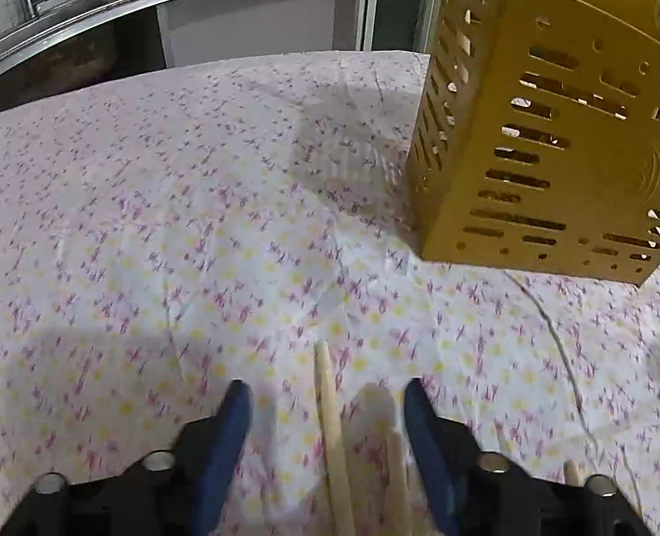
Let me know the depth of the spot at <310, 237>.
Around 17.7 cm.
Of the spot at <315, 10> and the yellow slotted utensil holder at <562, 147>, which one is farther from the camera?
It's the spot at <315, 10>.
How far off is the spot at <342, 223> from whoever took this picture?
It's about 18.4 cm away.
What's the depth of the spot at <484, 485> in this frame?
I'd estimate 6.4 cm.
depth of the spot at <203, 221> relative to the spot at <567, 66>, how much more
The spot at <203, 221> sits 8.3 cm further back.
